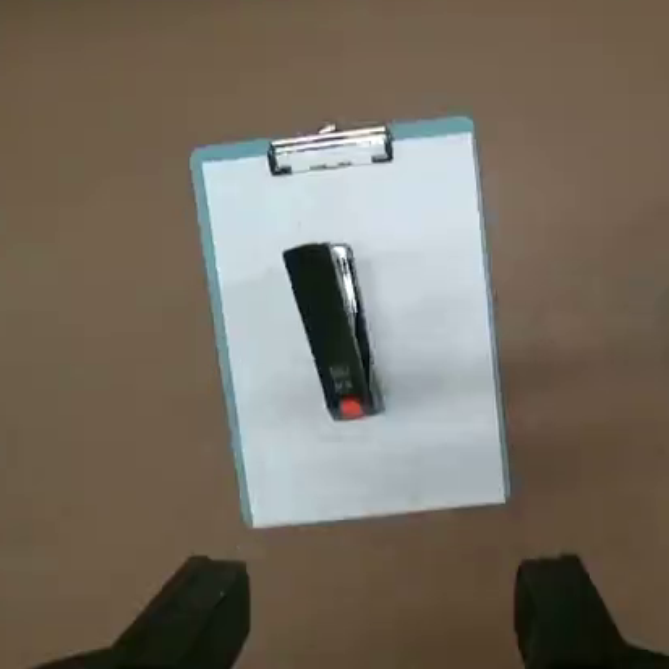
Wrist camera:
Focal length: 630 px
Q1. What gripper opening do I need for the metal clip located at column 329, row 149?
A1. ~3.2 cm

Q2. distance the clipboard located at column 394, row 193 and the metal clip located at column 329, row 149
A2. ~5.9 cm

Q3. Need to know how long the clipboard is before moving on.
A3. ~30.9 cm

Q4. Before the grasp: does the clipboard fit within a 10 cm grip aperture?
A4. no

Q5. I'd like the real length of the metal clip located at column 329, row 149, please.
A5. ~9.6 cm

